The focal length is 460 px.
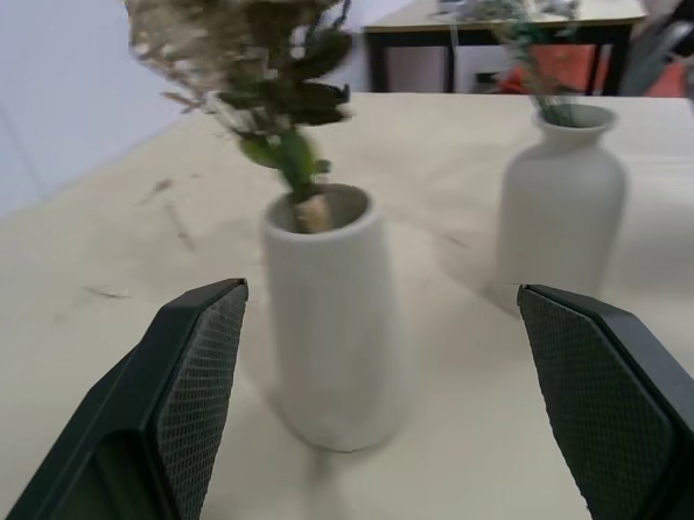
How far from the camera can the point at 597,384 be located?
71 mm

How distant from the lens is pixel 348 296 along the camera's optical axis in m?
0.21

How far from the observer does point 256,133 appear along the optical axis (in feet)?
0.60

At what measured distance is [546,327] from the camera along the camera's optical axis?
91 millimetres

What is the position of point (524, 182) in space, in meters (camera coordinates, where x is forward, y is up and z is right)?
(0.274, 0.046, 0.106)

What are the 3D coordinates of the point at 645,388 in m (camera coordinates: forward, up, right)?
(0.063, -0.018, 0.042)

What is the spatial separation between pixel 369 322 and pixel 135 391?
0.520 feet

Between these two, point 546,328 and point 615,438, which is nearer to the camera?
point 615,438

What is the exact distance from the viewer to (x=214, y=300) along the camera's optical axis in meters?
0.08

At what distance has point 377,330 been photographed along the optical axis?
21.9 centimetres

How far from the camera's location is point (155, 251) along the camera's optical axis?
0.46 meters

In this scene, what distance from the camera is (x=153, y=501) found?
6.3cm

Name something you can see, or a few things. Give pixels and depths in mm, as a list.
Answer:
- tall vase (330, 320): 211 mm

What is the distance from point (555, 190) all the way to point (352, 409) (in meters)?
0.17

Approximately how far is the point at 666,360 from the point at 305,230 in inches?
6.46

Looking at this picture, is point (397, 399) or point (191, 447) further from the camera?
point (397, 399)

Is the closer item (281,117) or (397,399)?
(281,117)

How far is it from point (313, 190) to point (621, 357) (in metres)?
0.16
